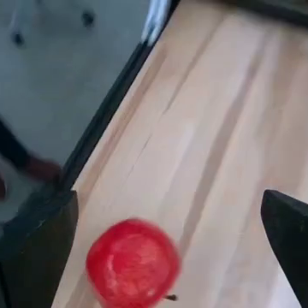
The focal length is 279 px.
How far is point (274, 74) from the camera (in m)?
0.369
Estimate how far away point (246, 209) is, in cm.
30.2
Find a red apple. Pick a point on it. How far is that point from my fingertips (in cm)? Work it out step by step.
Where the fingertips would meet: pixel (169, 202), depth ~ 10.9 cm
Red apple: pixel (133, 260), depth ~ 22.2 cm
Ahead = object depth - fingertip depth = 22.2 - 10.9 = 11.3 cm
Right of the fingertips ~ -1.7 cm
Down from the fingertips ~ 6.6 cm
Total distance = sqrt(ahead**2 + right**2 + down**2) = sqrt(11.3**2 + (-1.7)**2 + 6.6**2) = 13.2 cm
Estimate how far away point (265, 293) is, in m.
0.270
